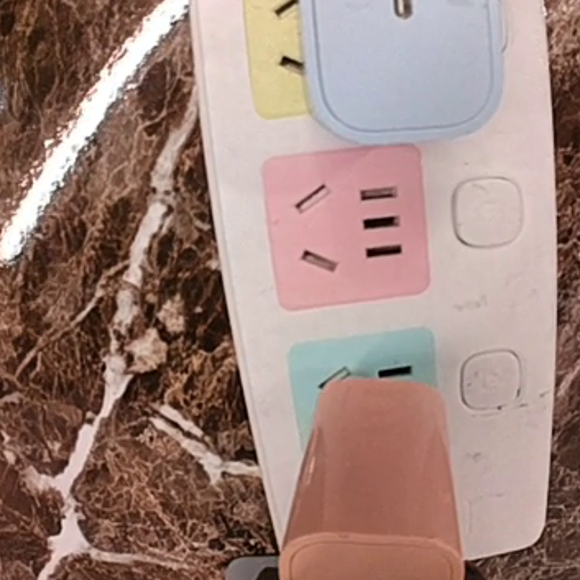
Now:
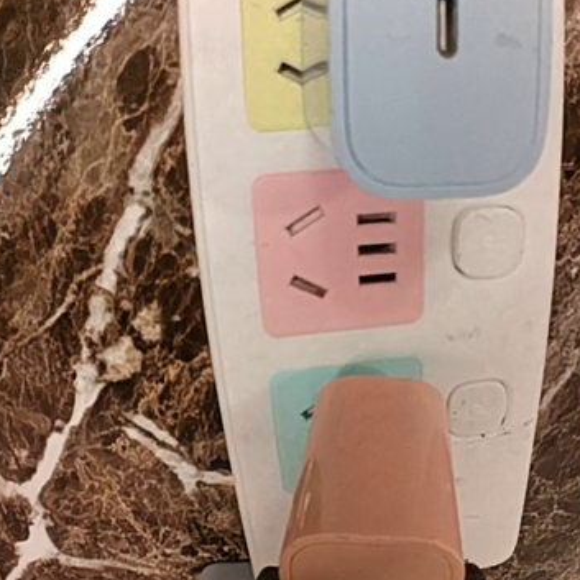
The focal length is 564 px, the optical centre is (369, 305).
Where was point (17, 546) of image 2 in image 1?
[50, 540]
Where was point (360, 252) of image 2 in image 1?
[365, 226]
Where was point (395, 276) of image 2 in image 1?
[400, 248]
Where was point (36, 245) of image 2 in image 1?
[68, 244]
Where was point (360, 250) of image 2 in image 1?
[365, 224]
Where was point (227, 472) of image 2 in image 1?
[251, 462]
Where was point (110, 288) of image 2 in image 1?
[136, 282]
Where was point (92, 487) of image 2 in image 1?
[122, 479]
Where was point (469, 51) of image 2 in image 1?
[423, 11]
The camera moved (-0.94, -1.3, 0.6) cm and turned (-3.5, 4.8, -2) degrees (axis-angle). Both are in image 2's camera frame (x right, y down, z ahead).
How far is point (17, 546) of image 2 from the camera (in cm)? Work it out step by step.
In image 1: (50, 540)
Lens distortion: too large to triangulate
Depth: about 15.6 cm
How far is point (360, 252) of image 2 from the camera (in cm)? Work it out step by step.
In image 1: (365, 226)
Lens distortion: small
With the camera's turn undone = (365, 226) rotated by (3.5, -4.8, 2) degrees = (321, 189)
Disparity in y = 189 - 252 = -63 px
Pixels from centre = 189 - 305 = -116 px
Depth = (focal length * move down - pixels from centre * move ahead) / disparity = (564 * (-1.3) - (-116) * 0.6) / (-63) = (-733.2 - (-69.6)) / (-63) = -663.6 / (-63) = 10.5 cm
